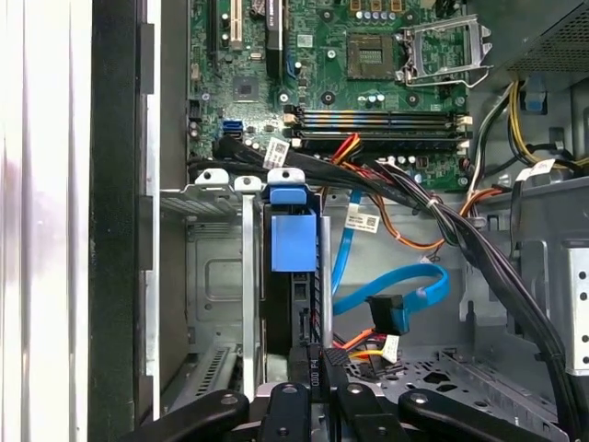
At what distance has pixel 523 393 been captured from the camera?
0.248 m

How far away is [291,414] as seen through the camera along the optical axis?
0.311 ft

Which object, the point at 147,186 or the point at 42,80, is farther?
the point at 42,80

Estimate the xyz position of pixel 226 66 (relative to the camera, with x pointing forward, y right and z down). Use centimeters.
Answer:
(31.7, -5.7, -13.8)

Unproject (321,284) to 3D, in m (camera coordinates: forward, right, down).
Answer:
(0.181, 0.015, 0.030)

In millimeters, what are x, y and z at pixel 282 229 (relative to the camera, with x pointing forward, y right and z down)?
(172, -4, 2)

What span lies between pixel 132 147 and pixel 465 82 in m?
0.281

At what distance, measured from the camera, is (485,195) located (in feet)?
0.977

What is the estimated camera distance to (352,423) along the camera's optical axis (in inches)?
3.61

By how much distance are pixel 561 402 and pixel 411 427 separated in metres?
0.149

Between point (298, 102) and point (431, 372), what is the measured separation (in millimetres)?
252

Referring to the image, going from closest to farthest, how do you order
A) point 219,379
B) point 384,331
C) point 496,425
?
point 496,425
point 384,331
point 219,379

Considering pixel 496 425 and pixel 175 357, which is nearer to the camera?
pixel 496 425

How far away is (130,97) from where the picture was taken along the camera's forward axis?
0.153 m

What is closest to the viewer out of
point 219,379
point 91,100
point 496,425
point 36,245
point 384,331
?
point 496,425

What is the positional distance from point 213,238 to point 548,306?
25.2 centimetres

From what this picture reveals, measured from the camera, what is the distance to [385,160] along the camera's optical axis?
0.299 m

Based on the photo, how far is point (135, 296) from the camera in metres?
0.152

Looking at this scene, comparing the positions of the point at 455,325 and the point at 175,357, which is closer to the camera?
the point at 175,357

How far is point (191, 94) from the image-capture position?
1.026 ft

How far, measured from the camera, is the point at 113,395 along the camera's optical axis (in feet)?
0.484

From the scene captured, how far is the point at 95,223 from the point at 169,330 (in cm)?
11.8

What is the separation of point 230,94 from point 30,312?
26.0cm
